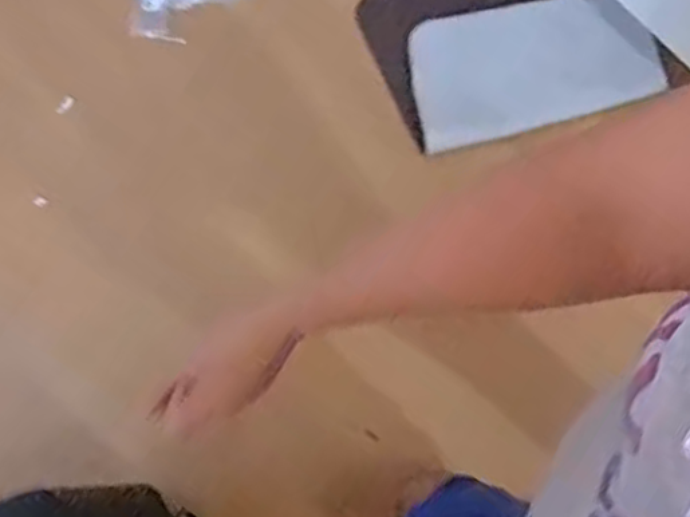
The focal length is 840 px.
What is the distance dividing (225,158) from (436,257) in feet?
1.233

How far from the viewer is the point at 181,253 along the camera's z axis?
1.334 metres

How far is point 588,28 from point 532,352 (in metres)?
0.516

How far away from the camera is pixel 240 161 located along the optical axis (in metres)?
1.354

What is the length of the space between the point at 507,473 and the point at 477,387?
0.415 feet

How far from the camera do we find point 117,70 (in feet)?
4.487

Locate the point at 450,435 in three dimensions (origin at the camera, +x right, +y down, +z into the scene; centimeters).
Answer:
(15.3, 25.6, 124.8)

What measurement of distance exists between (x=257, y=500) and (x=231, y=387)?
16.8cm

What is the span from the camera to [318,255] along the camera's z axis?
1331mm

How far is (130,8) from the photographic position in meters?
1.375

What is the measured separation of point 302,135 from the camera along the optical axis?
53.21 inches

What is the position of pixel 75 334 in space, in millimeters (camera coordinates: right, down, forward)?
(-417, 116, 1304)

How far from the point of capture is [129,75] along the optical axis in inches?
53.89

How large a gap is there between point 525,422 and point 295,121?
0.584 m

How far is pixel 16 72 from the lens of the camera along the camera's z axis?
1382 millimetres

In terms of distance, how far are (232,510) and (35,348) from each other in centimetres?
39.1

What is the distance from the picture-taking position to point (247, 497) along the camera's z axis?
1235 mm

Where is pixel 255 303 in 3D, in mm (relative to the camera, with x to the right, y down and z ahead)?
(-141, 69, 1319)
